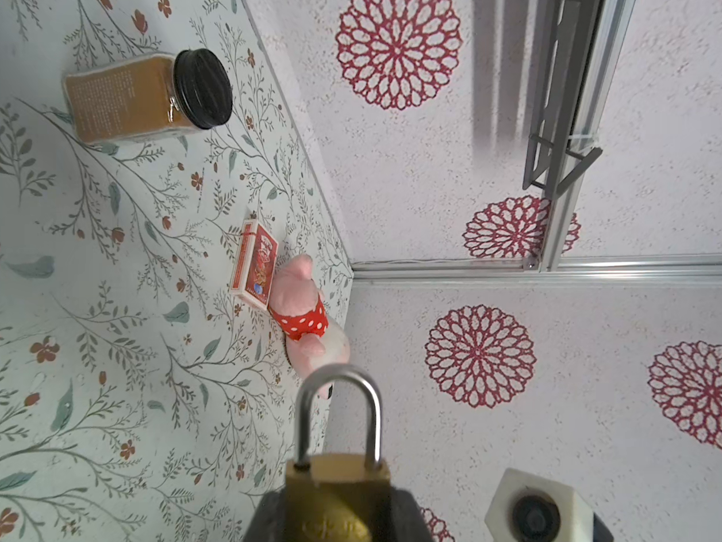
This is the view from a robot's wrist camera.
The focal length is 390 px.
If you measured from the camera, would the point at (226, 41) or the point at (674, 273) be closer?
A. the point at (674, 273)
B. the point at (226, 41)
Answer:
B
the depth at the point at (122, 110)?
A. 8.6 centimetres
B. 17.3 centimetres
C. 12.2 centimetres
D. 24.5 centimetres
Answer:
D
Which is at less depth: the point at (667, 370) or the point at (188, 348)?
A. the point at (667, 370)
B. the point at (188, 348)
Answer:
B
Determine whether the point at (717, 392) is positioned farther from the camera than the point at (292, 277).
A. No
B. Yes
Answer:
B
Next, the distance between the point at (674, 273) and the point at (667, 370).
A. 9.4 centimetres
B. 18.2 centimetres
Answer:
B
